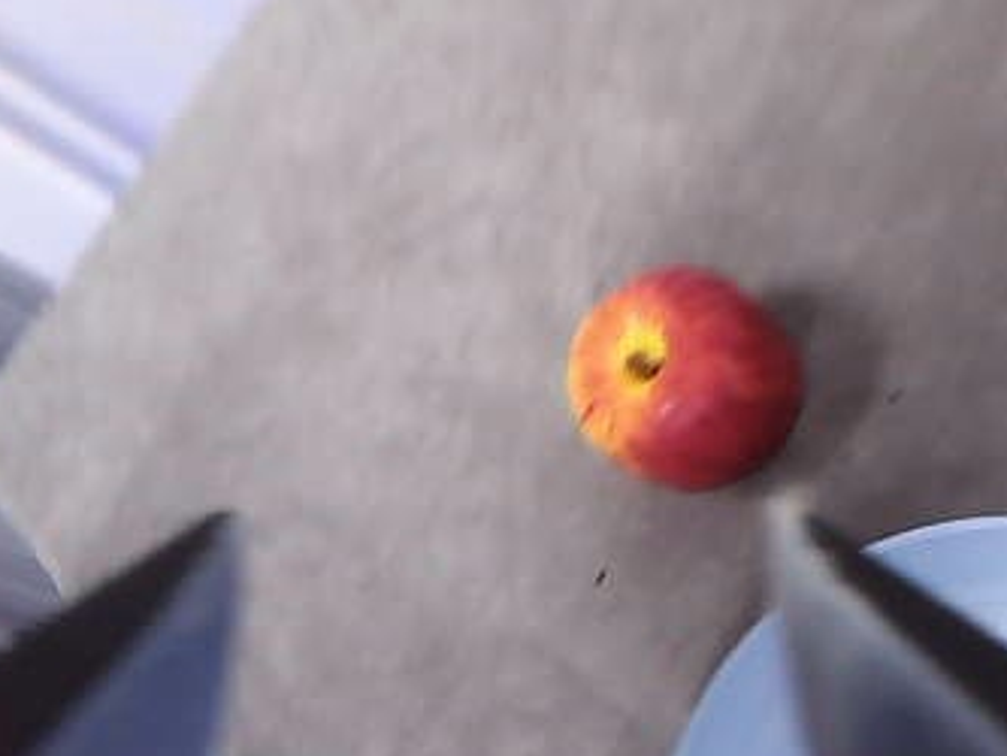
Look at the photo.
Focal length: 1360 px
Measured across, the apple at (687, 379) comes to 7.4 cm.
